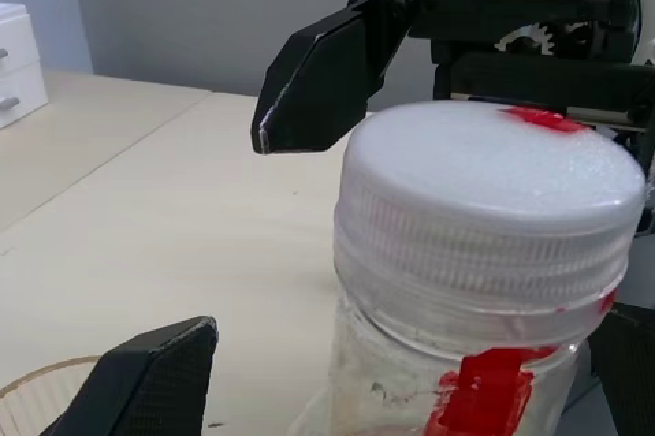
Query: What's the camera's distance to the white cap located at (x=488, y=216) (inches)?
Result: Its depth is about 2.2 inches.
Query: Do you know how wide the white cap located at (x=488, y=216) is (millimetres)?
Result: My estimate is 36 millimetres.
